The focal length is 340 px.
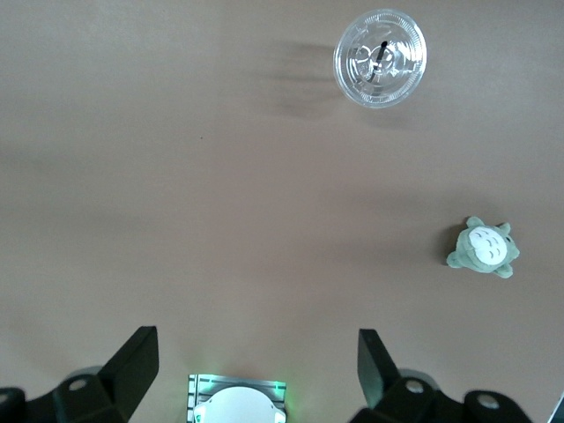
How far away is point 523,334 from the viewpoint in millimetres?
654

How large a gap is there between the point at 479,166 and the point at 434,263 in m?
0.179

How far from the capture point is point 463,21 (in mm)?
479

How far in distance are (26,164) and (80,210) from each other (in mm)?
104

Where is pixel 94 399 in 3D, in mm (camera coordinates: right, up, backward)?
(-56, -55, -100)

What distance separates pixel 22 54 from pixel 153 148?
0.217 metres

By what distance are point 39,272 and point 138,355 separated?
599 mm

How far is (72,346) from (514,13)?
92.1 cm

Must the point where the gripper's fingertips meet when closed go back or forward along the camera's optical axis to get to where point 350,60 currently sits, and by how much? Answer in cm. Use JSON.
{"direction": "forward", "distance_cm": 20.1}

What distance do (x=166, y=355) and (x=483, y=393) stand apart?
66.5 cm

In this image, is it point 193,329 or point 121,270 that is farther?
point 193,329

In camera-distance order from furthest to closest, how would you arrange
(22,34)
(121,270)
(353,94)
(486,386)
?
(486,386), (121,270), (22,34), (353,94)

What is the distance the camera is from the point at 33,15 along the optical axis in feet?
1.532

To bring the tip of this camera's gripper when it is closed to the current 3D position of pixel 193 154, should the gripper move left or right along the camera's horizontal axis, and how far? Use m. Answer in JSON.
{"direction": "left", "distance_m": 0.131}

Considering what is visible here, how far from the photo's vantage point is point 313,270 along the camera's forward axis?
1.975ft

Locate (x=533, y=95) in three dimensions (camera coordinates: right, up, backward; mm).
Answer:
(378, 178, -512)

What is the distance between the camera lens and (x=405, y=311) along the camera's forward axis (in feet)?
2.076

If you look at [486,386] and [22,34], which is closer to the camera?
[22,34]

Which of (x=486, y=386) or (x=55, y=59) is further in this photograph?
(x=486, y=386)

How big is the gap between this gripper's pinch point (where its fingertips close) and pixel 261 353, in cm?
54.0

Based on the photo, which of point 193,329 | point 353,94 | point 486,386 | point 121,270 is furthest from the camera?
point 486,386

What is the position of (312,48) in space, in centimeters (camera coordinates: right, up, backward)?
(4.0, 23.5, -48.7)

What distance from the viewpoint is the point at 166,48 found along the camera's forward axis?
0.482 meters

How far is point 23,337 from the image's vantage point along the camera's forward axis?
637 millimetres

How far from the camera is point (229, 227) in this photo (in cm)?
57.2

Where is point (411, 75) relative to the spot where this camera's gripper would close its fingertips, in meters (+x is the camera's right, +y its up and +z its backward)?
(0.148, 0.208, -0.201)

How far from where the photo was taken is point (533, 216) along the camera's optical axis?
57.5 centimetres
